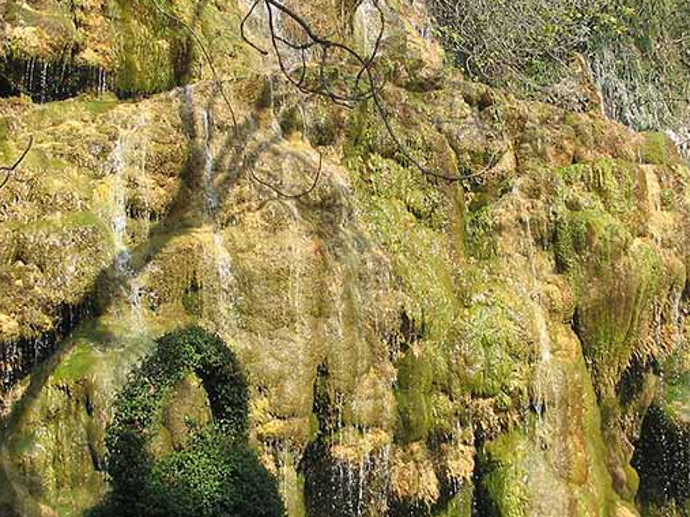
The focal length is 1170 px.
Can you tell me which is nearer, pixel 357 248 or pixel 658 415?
pixel 357 248

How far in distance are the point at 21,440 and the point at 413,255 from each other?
3963 millimetres

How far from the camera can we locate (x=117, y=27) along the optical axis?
1278 cm

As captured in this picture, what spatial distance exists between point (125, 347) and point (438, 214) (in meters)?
3.78

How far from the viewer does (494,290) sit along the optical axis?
11.2 m

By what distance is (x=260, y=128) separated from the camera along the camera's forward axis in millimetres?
10465

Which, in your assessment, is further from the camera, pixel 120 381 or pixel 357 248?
pixel 357 248

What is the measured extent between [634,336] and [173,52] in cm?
590

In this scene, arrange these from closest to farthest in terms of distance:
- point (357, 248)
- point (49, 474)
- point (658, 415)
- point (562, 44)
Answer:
point (49, 474), point (357, 248), point (658, 415), point (562, 44)

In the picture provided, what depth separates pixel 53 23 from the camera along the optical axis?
12209 millimetres

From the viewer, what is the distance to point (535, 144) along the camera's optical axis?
1253 centimetres

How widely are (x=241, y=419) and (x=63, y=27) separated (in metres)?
7.88

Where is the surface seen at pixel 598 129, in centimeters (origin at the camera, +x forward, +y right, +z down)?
(1328, 287, -146)

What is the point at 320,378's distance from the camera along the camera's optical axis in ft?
32.1

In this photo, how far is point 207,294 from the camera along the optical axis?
9.59m

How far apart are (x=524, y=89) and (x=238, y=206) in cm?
1126

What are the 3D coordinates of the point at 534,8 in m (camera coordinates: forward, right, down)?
(20.63, 3.33, -4.39)

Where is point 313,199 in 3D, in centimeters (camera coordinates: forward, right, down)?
(1031, -27, -52)

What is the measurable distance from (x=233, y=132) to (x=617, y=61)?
1575 centimetres

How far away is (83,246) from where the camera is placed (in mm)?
9419

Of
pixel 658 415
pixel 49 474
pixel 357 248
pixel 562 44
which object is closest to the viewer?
pixel 49 474

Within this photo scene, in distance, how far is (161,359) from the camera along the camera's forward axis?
5323 mm
